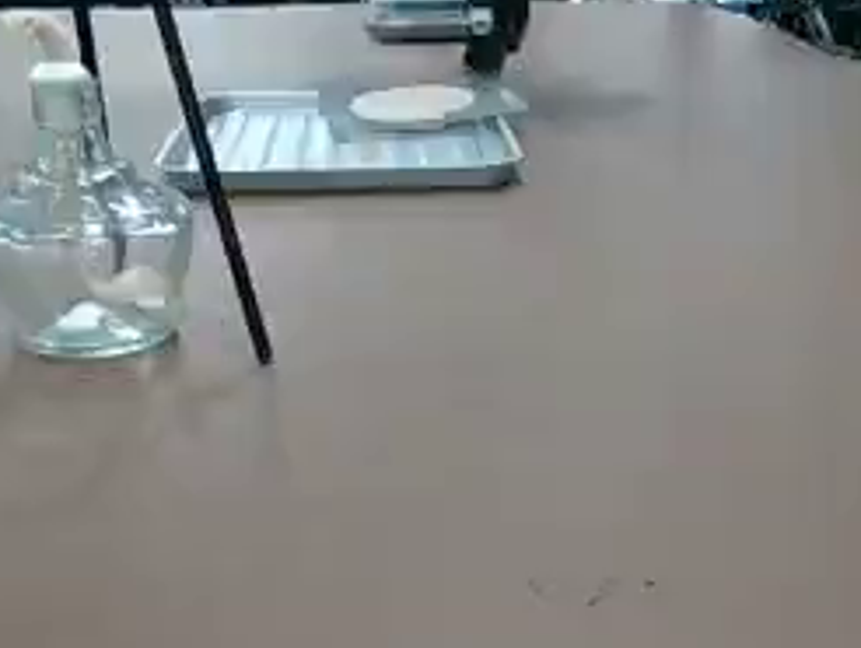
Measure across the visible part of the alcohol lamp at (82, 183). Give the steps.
Real size ≈ 10.1 cm
Edge pixels: (82, 64), (82, 359)
Apparent size = 359 − 64 = 295 px
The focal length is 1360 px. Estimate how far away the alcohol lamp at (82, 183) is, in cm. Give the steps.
Distance = focal length × real size ÷ apparent size = 1360 × 10.1 ÷ 295 = 46.6 cm
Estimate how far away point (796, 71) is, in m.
1.165
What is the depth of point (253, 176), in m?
0.715
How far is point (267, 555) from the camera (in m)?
0.346
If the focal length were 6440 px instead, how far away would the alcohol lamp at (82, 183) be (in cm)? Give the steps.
Distance = focal length × real size ÷ apparent size = 6440 × 10.1 ÷ 295 = 220.5 cm
